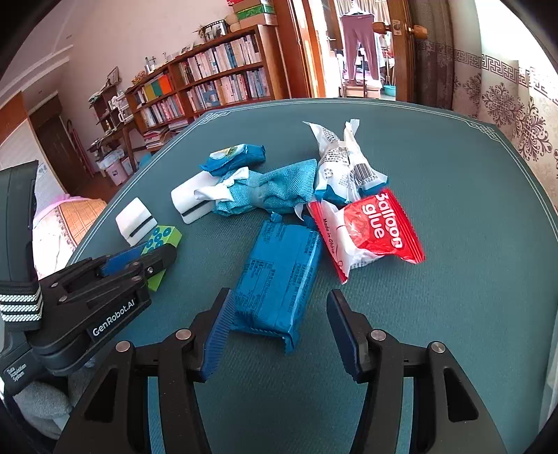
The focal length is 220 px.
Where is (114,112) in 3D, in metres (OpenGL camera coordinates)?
(-1.954, 1.469, -1.654)

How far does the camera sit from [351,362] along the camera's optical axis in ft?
0.224

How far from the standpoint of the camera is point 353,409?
0.090 meters

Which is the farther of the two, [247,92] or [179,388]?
[247,92]

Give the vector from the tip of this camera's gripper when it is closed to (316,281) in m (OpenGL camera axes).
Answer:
(0.026, 0.004, -0.022)

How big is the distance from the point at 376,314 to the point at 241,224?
14.1 centimetres

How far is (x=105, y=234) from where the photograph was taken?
0.260m

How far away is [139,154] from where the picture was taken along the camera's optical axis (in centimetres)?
204.0

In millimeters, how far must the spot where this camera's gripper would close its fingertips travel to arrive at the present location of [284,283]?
8

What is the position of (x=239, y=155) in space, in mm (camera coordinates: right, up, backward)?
(-38, 77, -191)

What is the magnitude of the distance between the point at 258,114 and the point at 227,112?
0.411 feet

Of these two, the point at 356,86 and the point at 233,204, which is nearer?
the point at 233,204

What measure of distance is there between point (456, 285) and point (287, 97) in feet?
4.888

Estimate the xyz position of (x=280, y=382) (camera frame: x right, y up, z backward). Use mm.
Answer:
(1, -90, -111)

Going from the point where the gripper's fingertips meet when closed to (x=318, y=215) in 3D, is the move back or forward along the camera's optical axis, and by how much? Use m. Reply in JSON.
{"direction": "forward", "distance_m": 0.027}

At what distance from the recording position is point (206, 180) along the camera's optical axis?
0.215 m

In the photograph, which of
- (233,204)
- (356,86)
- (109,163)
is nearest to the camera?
(233,204)

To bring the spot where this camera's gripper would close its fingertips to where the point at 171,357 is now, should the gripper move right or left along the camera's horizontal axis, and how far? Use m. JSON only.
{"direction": "left", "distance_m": 0.039}

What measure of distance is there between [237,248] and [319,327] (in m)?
0.097

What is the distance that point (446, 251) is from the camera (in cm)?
13.7

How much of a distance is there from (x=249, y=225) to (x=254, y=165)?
104mm

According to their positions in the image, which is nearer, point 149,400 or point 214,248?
point 149,400

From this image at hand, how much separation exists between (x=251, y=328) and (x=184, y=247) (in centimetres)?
11.9

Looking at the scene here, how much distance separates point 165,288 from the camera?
6.82 inches

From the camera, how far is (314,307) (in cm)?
13.9

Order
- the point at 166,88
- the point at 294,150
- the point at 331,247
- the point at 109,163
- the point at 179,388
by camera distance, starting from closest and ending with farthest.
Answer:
the point at 179,388
the point at 331,247
the point at 294,150
the point at 166,88
the point at 109,163

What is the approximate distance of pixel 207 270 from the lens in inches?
6.96
